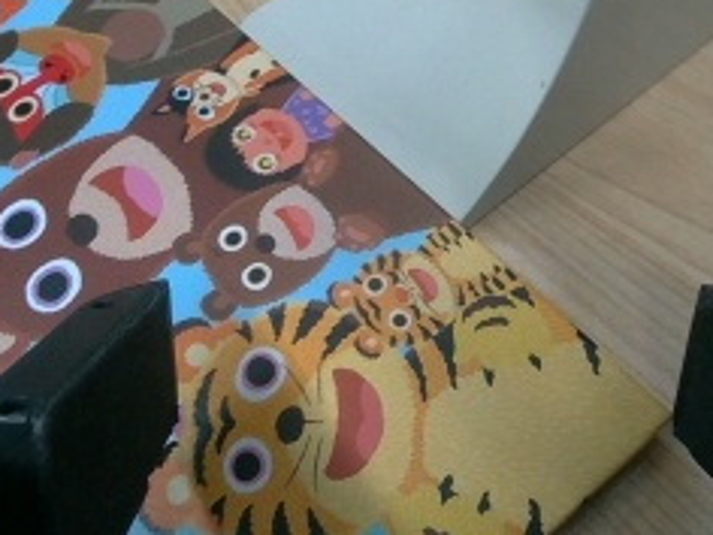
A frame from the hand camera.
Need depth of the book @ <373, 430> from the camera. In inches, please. I'd estimate 4.1 in.
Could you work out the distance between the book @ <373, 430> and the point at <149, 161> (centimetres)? roughly 7.4 cm
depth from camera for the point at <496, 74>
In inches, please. I'd say 5.8 in.
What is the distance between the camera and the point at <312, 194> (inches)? About 5.0 in from the camera.
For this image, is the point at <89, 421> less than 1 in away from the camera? No.
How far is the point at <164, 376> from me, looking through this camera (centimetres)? Around 8.8 cm.
